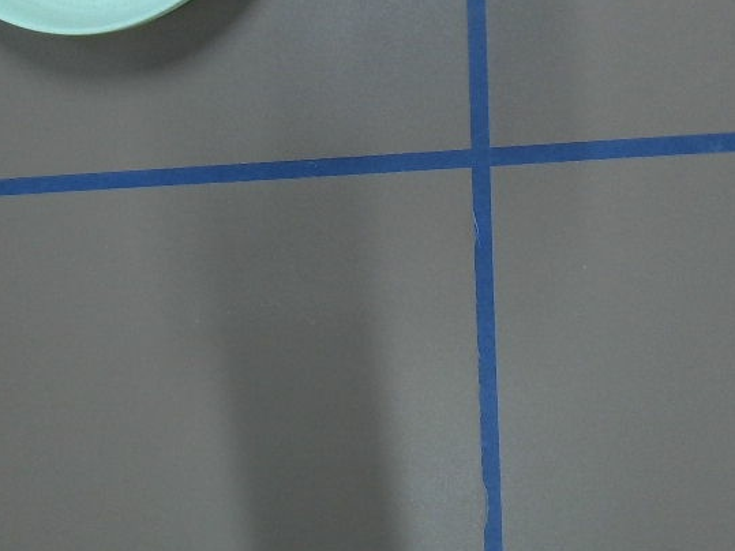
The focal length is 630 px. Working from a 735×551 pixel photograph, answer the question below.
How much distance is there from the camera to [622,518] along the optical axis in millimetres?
350

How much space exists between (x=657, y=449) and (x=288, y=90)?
28.6 cm

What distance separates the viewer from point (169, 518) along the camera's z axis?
37.7cm

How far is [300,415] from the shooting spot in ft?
1.200

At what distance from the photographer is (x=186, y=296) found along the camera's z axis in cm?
36.9

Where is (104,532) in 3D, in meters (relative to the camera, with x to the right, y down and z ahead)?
(-0.161, 0.157, 0.381)

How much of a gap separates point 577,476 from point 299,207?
0.217m

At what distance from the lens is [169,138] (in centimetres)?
36.6

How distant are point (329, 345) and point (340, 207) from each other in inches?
3.12

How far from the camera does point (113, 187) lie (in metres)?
0.370

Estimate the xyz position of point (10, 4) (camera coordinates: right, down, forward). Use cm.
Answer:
(-20.0, -15.1, 34.8)

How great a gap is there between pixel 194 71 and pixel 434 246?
0.171m

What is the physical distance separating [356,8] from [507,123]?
0.347 ft

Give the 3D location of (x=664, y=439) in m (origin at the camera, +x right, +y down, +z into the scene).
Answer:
(0.163, 0.090, 0.346)

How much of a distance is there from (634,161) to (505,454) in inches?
6.93

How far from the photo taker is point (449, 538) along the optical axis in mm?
360

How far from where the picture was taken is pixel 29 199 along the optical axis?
376 mm

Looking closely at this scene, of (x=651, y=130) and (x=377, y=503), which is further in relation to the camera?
(x=377, y=503)

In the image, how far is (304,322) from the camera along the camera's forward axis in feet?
1.191
